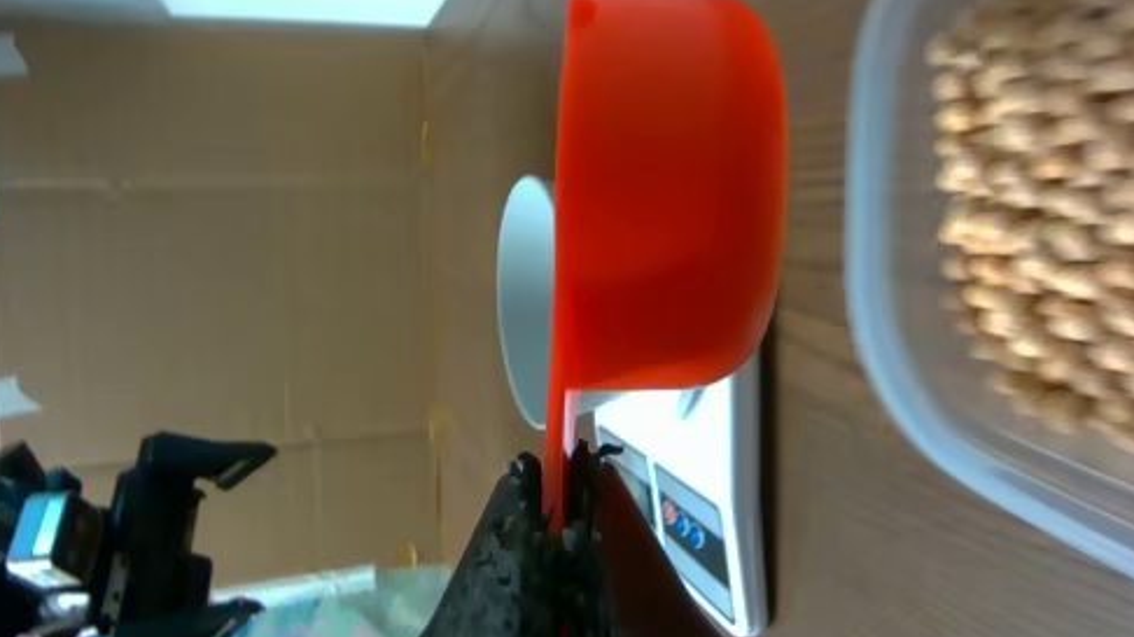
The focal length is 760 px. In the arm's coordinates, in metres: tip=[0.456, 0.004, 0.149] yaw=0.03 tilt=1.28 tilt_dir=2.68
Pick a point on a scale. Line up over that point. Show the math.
Scale: pixel (682, 432)
Spot straight below the gripper: (1092, 476)
Gap right in the image ≈ -0.227 m
Gap up in the image ≈ -0.037 m (measured parallel to the ground, though from here the point appears above the landing spot)
Image right, in the arm's axes = (cos(yaw), sin(yaw)) = (cos(0.03), sin(0.03)) = (1.000, 0.030)
Image up, in the arm's axes = (-sin(yaw), cos(yaw)) = (-0.030, 1.000)
Move = gap right × image right + gap up × image up = -0.227 × (1.000, 0.030) + (-0.037) × (-0.030, 1.000) = (-0.226, -0.044) m
Goal = tip + move = (0.456, 0.004) + (-0.226, -0.044) = (0.230, -0.040) m
Distance to move = √((-0.226)² + (-0.044)²) = 0.230 m
Lined up before moving (within 0.02 m)? 0.230 ≥ 0.02, so no
